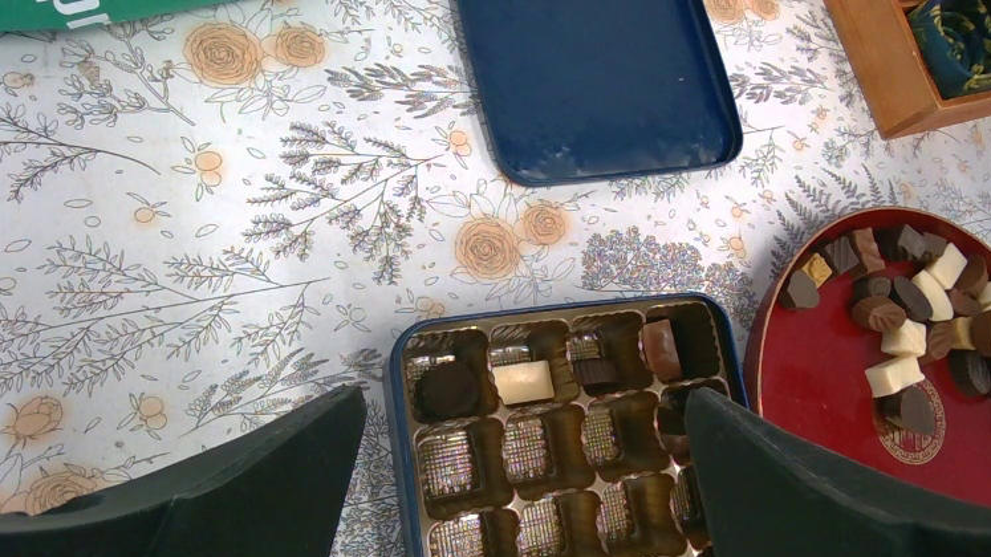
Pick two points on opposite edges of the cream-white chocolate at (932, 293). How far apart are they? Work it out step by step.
True size ≈ 4.0 cm
Endpoints: (921, 270), (945, 319)
Size in pixels = √((945 - 921)² + (319 - 270)²) = 55 px
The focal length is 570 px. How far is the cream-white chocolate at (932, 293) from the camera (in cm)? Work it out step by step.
Depth = focal length × true size / size in pixels = 570 × 4.0 / 55 = 41.5 cm
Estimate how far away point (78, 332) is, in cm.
26.7
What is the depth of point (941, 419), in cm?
41.8
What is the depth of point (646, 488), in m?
0.324
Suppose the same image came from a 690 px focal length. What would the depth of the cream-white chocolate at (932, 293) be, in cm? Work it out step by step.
Depth = focal length × true size / size in pixels = 690 × 4.0 / 55 = 50.2 cm
